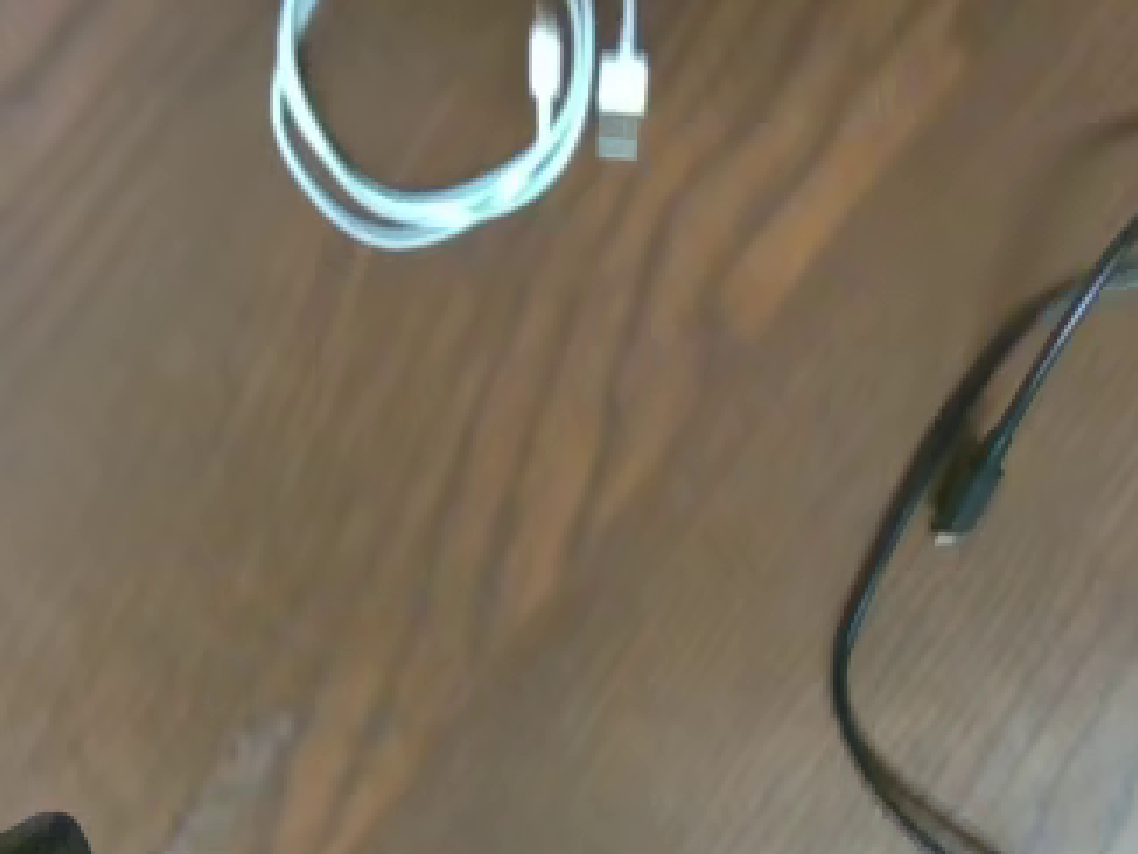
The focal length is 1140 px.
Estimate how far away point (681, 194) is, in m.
0.333
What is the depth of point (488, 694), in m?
0.356
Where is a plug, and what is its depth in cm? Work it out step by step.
Location: (625, 71)
Opposite edges: (621, 50), (621, 159)
Apparent span = 159 - 50 = 109 px
Physical span ≈ 3.2 cm
Distance = focal length × physical span / apparent span = 1140 × 3.2 / 109 = 33.5 cm
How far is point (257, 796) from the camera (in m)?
0.381
